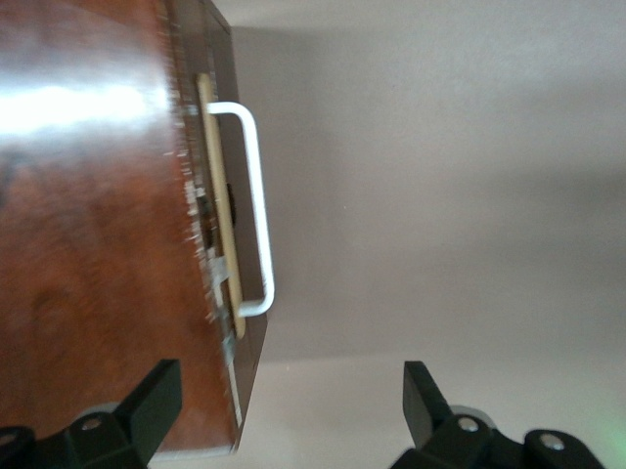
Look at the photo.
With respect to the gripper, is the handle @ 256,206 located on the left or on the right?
left

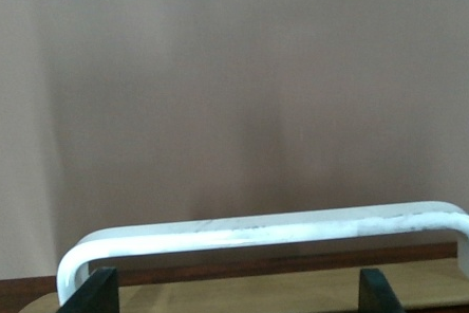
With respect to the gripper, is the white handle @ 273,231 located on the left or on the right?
right

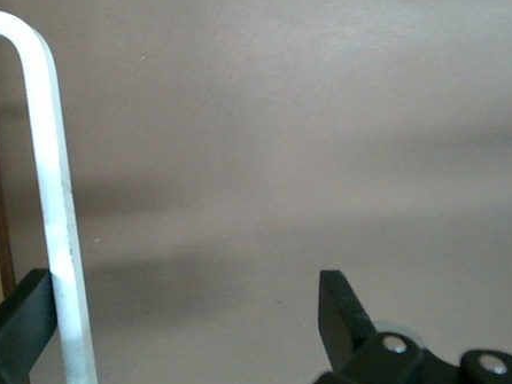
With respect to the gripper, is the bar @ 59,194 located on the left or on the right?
left

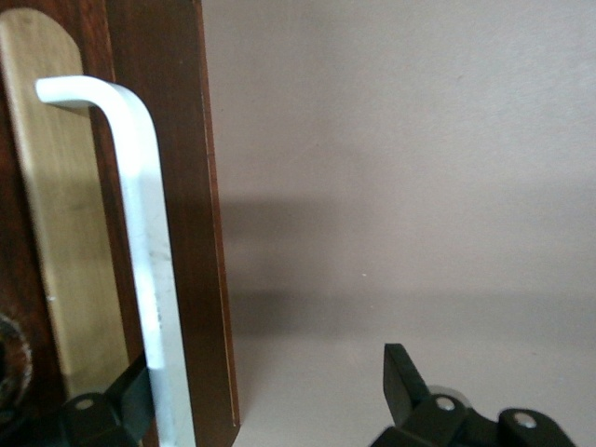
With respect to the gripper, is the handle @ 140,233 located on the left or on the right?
left

